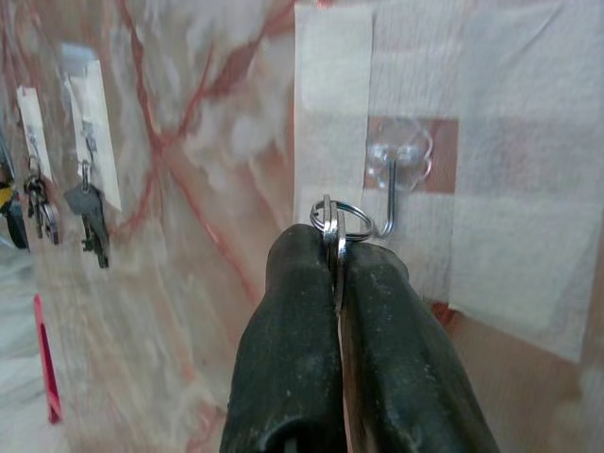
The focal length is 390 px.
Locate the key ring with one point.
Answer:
[342,220]

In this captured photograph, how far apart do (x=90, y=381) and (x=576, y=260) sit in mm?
587

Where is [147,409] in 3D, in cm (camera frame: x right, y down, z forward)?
(-14.5, 17.1, 35.3)

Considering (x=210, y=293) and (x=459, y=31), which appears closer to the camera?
(x=459, y=31)

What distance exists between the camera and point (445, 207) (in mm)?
110

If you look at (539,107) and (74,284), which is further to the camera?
(74,284)

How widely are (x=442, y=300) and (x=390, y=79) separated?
6.8 centimetres

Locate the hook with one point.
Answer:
(392, 193)

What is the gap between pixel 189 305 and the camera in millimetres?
245

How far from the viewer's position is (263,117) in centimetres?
15.9

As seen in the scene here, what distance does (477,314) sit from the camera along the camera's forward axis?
0.110 m

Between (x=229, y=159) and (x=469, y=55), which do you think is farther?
(x=229, y=159)

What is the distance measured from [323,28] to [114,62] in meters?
0.189

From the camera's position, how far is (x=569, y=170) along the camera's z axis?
0.287 ft

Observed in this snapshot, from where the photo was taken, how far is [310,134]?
0.466 ft

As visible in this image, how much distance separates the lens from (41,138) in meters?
0.435

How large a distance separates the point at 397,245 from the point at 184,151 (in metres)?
0.138

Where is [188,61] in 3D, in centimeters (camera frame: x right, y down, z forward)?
(-5.8, -8.1, 19.2)

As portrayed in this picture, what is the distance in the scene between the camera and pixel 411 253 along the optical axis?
12.1 centimetres
